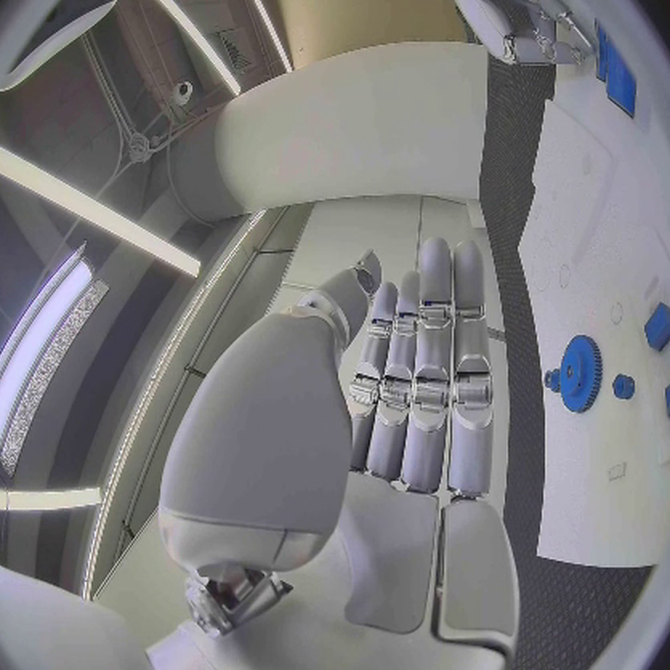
- between the point at [249, 177] and the point at [181, 223] which is further from camera
- The point at [181, 223].
- Find the distance between the point at [165, 313] and the camera.
- 4.0 ft.
- Please give distance of the point at [141, 473] from the point at [181, 223].
- 5.2 ft.
- Camera-to-point at [157, 286] range?
- 4.3 ft.
